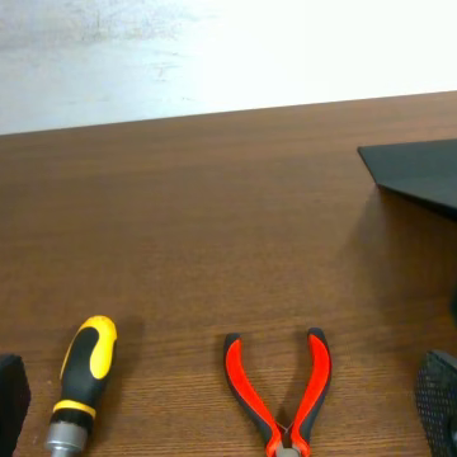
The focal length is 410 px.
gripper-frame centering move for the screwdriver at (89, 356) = 83 mm left and 109 mm down
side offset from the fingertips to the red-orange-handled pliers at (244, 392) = 12 mm right
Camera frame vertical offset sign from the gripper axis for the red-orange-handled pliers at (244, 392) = down
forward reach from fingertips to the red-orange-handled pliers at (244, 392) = 106 mm
